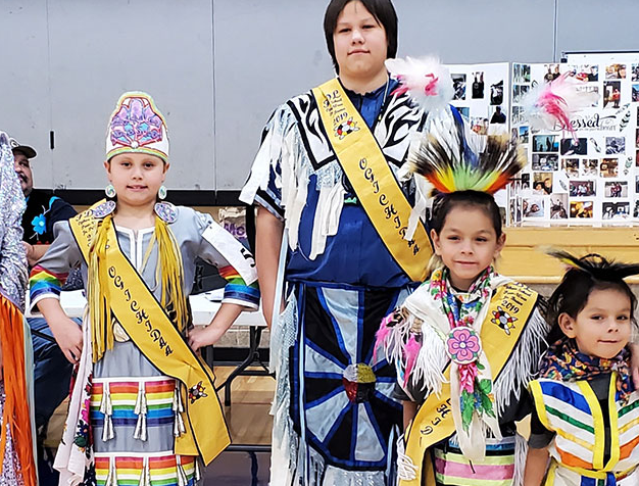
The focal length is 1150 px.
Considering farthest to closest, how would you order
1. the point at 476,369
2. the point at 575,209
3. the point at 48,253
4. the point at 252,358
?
the point at 575,209, the point at 252,358, the point at 48,253, the point at 476,369

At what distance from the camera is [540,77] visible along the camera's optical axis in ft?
20.2

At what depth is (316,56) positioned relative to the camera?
24.8ft

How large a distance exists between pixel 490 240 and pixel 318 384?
0.57 metres

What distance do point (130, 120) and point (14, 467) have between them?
2.96ft

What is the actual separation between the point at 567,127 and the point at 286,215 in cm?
66

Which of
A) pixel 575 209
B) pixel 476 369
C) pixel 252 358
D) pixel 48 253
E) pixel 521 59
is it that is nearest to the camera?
pixel 476 369

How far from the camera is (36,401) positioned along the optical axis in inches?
175

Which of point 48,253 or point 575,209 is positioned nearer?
point 48,253

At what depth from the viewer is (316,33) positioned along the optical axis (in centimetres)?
755

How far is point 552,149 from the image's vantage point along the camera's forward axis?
19.8 ft

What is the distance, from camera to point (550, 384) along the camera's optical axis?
2271 mm

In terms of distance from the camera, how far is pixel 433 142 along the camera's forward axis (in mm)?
2347

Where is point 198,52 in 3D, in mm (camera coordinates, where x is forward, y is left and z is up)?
(7634, 778, 1227)

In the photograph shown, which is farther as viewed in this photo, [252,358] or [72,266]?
[252,358]

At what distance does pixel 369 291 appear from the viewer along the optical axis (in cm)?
258

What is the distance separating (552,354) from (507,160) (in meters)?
0.40

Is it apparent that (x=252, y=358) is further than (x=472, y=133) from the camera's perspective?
Yes

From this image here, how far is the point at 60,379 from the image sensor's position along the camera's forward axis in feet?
14.9

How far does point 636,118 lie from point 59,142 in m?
3.81

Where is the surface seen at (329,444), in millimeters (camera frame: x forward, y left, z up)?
(2615, -22, -460)

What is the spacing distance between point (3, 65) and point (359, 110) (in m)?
5.63

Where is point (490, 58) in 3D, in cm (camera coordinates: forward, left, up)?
(738, -109, 117)
